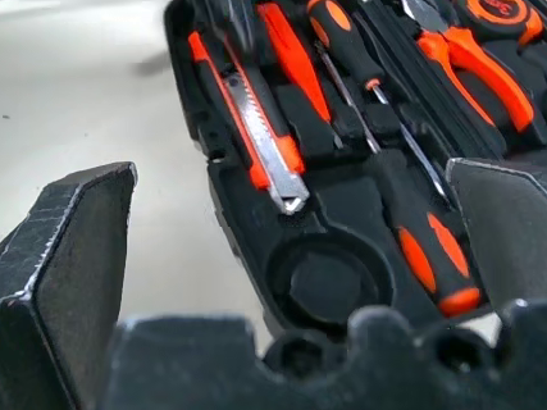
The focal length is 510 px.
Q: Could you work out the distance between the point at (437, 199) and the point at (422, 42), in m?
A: ~0.120 m
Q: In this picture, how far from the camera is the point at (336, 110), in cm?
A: I'd estimate 28.8 cm.
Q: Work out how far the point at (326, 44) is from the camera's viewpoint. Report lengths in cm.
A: It's about 32.1 cm away.
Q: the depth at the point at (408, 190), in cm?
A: Depth: 25.8 cm.
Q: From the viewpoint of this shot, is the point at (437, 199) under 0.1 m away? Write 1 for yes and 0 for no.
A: 0
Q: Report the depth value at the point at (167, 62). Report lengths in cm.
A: Around 31.7 cm.
